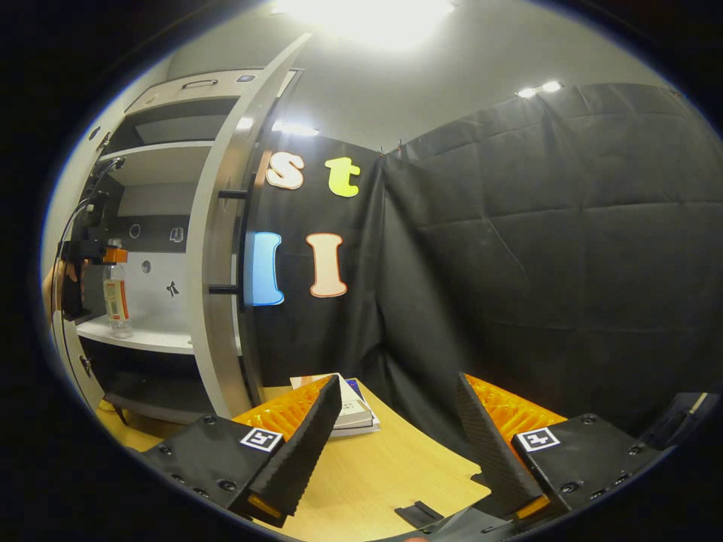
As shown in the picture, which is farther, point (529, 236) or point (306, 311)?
point (306, 311)

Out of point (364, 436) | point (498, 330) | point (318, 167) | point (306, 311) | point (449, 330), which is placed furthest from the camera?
point (318, 167)

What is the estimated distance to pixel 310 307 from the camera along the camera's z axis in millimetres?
953

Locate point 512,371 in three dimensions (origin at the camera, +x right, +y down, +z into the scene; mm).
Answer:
(473, 372, 588)

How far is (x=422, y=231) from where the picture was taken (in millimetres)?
955

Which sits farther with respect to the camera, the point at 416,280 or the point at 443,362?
the point at 416,280

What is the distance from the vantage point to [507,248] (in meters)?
0.637

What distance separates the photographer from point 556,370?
0.461 m

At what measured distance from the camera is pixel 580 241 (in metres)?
0.437

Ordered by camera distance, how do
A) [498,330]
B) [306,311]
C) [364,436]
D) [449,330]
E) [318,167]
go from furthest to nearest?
[318,167]
[306,311]
[449,330]
[498,330]
[364,436]

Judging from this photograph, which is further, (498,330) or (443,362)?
(443,362)

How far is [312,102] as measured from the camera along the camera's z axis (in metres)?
1.442

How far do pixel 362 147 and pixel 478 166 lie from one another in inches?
30.12

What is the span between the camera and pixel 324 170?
3.567 feet

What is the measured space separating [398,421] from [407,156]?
50.81 inches

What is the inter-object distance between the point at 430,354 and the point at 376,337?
283mm

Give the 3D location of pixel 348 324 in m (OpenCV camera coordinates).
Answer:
(-0.063, 0.273, 1.043)

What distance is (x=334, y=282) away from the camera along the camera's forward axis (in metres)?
1.033

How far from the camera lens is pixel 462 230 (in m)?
0.787

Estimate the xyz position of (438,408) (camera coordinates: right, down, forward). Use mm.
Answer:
(298, 652, 798)

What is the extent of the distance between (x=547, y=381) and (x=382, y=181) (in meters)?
1.289

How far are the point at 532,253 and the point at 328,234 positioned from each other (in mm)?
821

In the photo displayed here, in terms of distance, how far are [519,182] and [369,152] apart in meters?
0.928
